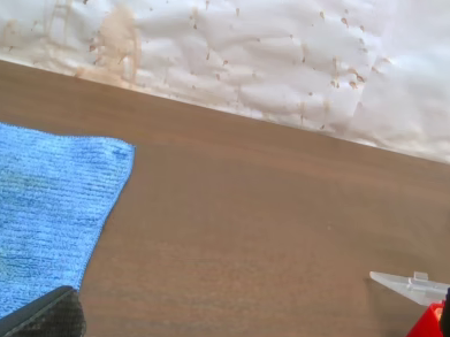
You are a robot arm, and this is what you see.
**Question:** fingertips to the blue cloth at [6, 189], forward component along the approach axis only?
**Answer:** 19.9 cm

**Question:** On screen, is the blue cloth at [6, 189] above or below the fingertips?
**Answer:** Above

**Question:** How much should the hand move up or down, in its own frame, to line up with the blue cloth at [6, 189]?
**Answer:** Down 8.5 cm

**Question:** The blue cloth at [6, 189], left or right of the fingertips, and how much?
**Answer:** Left 23.2 cm

